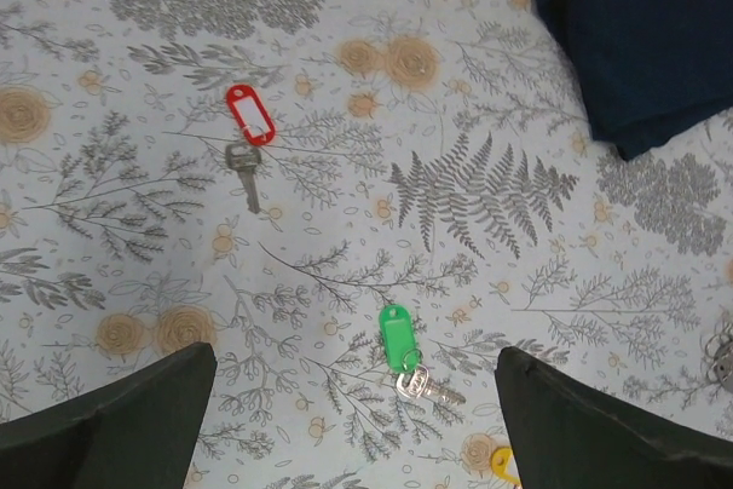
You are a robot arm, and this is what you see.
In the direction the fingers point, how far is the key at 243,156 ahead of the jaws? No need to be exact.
The key at 243,156 is 8in ahead.
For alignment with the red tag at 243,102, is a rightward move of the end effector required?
no
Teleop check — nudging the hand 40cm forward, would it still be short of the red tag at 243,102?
no
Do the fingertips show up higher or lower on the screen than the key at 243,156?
In the photo, the fingertips appear lower than the key at 243,156.
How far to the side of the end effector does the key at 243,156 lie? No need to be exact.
Roughly 3in to the left.
